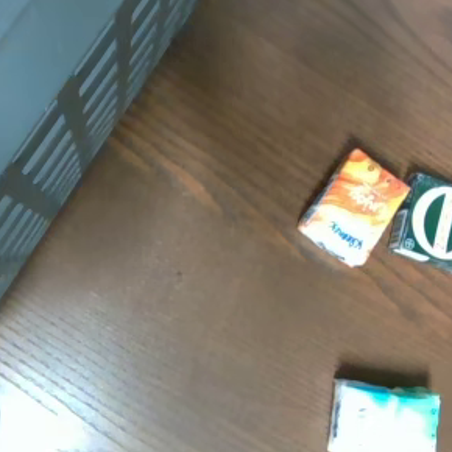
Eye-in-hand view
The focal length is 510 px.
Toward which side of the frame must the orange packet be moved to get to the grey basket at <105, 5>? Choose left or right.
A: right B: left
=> B
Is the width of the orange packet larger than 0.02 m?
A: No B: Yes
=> B
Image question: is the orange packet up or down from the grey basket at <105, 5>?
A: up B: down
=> B
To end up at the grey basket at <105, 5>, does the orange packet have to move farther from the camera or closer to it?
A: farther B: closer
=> B
